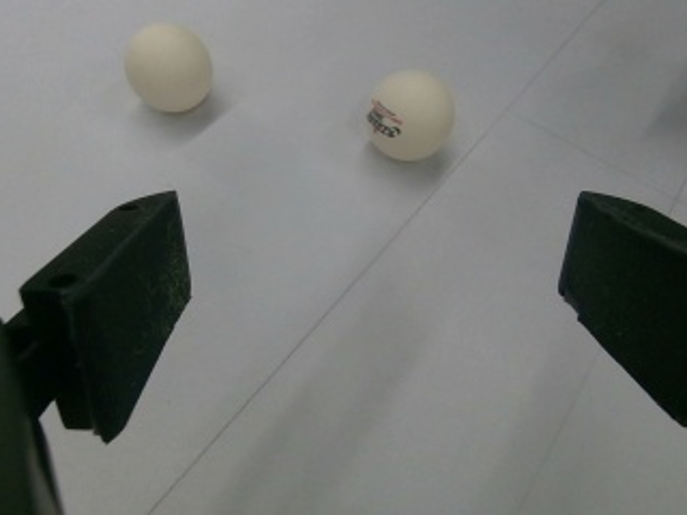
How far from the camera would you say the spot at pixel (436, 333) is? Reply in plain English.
It's roughly 18.0 cm from the lens.
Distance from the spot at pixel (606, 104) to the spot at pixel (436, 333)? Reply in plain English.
Around 17.4 cm, point to point.
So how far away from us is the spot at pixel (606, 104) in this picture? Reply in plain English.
About 25.4 cm from the camera.
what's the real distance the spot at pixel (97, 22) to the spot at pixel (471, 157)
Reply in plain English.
Somewhere around 22.9 cm.
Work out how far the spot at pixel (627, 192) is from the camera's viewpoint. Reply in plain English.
It's about 22.2 cm away.
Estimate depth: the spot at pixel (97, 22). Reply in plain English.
That's 27.1 cm.
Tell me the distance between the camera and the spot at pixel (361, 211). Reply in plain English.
20.8 cm, roughly.
